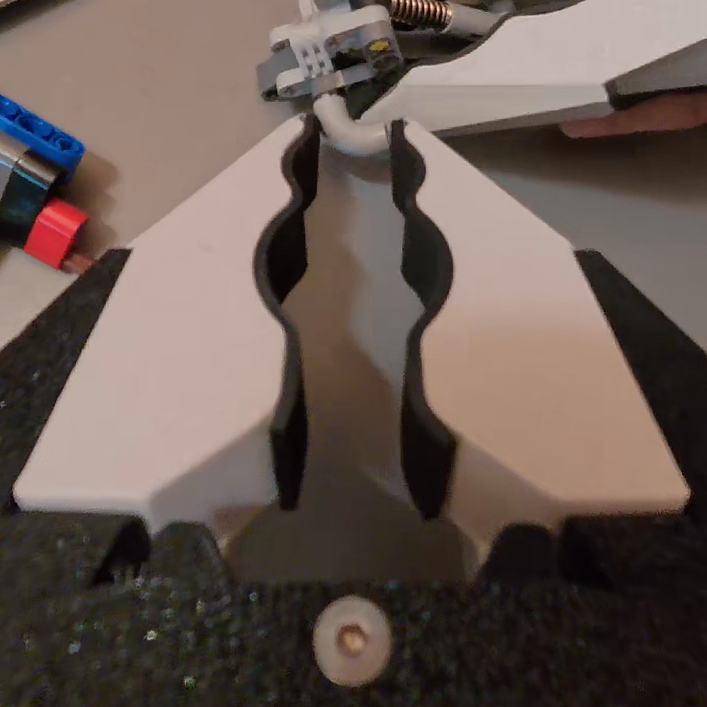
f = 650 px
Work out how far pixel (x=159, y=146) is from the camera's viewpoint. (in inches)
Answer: About 6.0 inches from the camera.
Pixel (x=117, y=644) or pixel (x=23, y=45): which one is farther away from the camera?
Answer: It's pixel (x=23, y=45).
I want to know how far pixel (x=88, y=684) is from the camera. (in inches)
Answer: It's 2.2 inches away.
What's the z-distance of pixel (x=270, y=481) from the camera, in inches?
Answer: Around 3.1 inches.
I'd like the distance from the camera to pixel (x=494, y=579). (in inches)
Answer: Its depth is about 2.5 inches.
